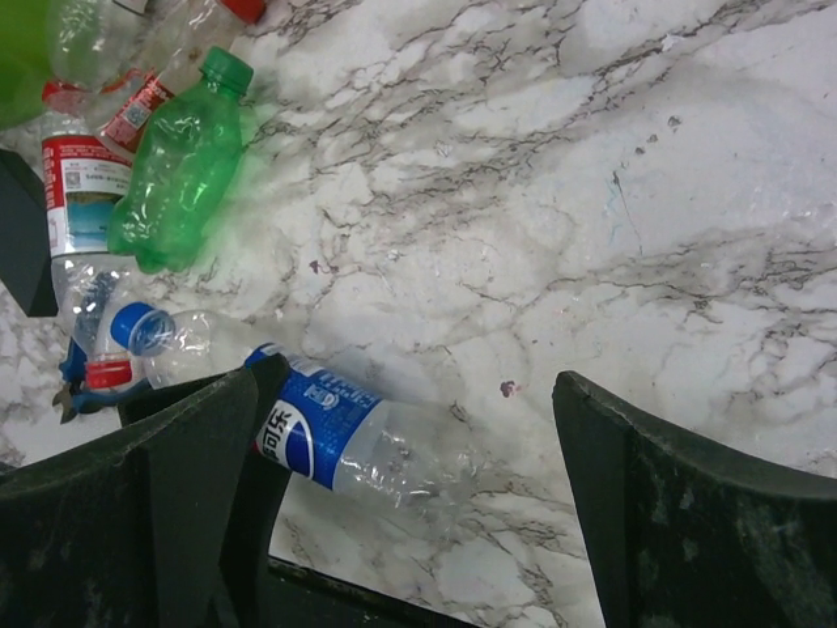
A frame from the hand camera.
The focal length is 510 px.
**Check which is nearer my gripper tips — the red cap at [106, 373] or the green bottle at [190, 151].**
The green bottle.

